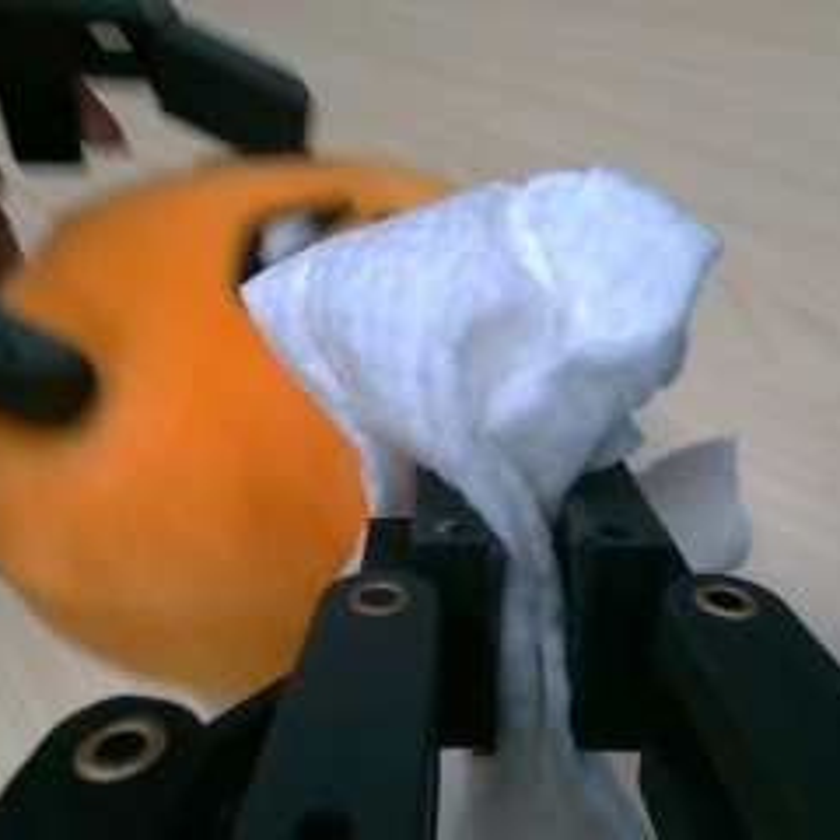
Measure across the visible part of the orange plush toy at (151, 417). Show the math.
Physical span ≈ 9.1 cm
Endpoints: (94, 648), (214, 165)
Apparent span = √((214 - 94)² + (648 - 165)²) = 498 px
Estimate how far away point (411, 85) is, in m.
0.370
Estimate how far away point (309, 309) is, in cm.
9.5
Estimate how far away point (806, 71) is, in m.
0.304
